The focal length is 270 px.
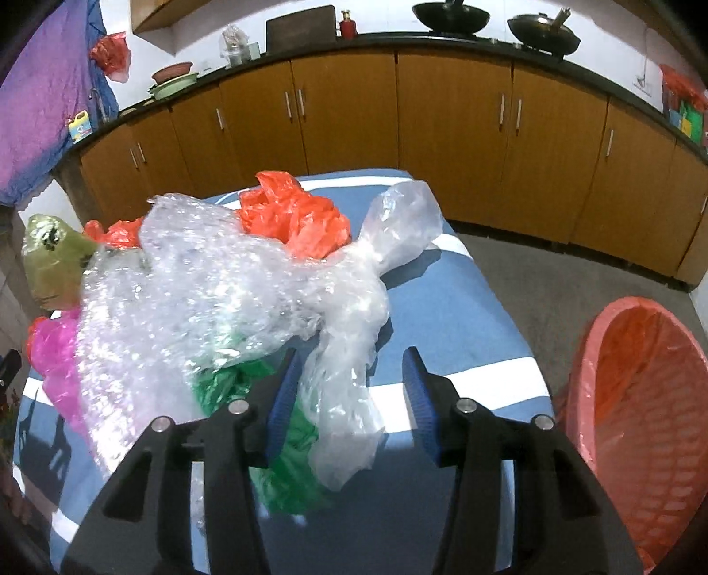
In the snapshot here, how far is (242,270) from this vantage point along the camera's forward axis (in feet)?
0.373

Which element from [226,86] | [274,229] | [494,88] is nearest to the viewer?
[274,229]

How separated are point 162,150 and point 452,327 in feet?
4.984

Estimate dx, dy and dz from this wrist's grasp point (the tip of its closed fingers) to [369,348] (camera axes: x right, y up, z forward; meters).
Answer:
(0.007, 0.006, 0.004)

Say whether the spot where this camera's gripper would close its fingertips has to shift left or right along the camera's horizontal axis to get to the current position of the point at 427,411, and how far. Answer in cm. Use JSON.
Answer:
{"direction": "right", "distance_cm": 2.3}

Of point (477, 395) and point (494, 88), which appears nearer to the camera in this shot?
point (477, 395)

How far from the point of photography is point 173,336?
0.107 m

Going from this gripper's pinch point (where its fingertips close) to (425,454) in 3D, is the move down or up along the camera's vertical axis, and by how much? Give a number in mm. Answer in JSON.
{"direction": "down", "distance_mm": 47}

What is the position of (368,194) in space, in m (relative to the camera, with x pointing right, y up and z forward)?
(0.018, 0.105, 0.292)

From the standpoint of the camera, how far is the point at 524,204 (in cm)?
84.9

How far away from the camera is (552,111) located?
0.560 meters

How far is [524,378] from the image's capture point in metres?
0.134

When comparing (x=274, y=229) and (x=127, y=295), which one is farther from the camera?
(x=274, y=229)

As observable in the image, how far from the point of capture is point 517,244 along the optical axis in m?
0.982

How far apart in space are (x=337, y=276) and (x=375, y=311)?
2.8 centimetres

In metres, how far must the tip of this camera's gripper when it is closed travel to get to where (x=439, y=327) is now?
0.067

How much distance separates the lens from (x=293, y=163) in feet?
3.437

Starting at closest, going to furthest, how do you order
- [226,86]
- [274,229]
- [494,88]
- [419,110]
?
[274,229], [494,88], [419,110], [226,86]

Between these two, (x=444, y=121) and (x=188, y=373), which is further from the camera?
(x=444, y=121)

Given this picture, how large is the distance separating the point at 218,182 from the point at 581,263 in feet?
5.881

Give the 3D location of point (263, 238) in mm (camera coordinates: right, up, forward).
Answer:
(-45, 25, 131)

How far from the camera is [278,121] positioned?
0.917m

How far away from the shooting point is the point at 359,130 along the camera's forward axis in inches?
34.12

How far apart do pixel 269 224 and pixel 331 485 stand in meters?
0.163

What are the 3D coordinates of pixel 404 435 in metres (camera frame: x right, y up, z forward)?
(0.026, -0.076, 0.123)

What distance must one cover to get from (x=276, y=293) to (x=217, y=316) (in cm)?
2.9

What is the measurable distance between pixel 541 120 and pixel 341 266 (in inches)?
37.23
